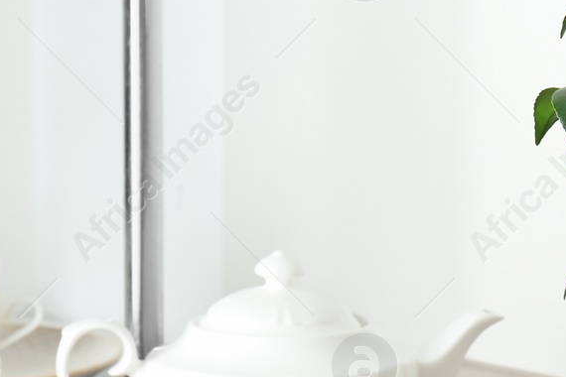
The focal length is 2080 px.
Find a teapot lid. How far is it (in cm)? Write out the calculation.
Position in the image: (277, 308)
Opposite edges: (212, 306), (362, 323)
Apparent span = √((362 − 212)² + (323 − 306)²) = 151 px
Actual span ≈ 8.8 cm
Depth = focal length × actual span / apparent span = 2080 × 8.8 / 151 = 121.2 cm
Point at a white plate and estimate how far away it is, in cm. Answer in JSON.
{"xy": [15, 364], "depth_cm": 142.2}
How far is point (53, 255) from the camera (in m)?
1.553
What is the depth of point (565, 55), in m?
1.395
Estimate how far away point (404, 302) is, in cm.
150.7
